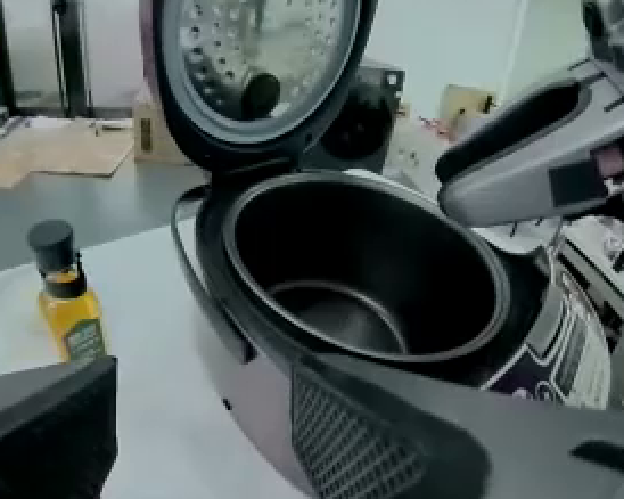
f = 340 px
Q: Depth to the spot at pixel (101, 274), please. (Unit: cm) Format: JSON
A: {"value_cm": 42.4}
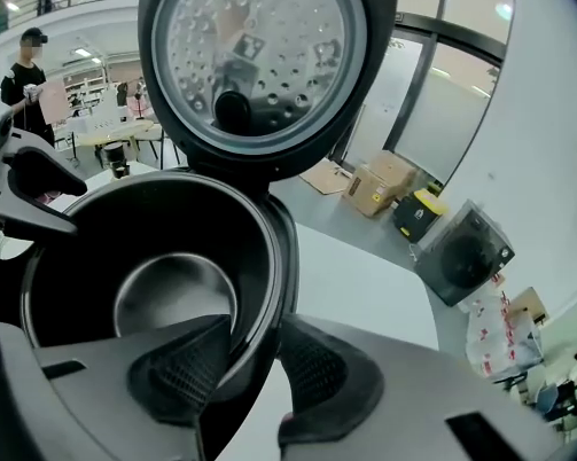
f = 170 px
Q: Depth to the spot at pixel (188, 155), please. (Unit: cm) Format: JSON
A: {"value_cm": 19.9}
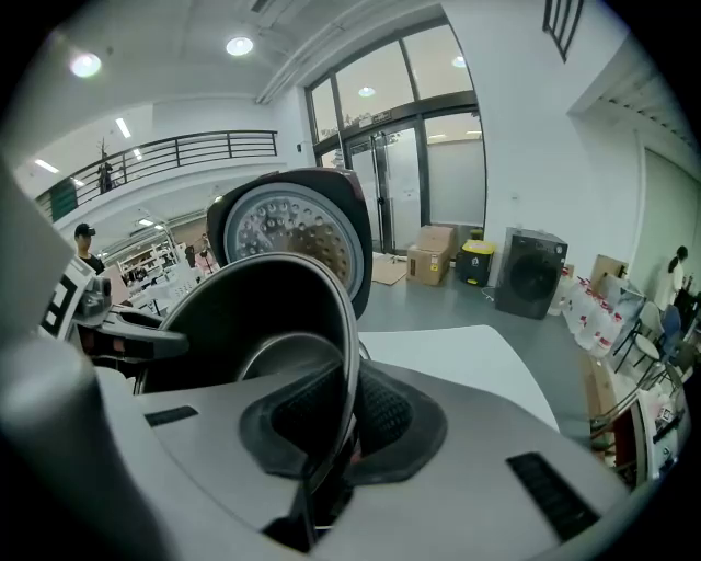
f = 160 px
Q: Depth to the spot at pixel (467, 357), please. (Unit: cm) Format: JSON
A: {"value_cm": 38.9}
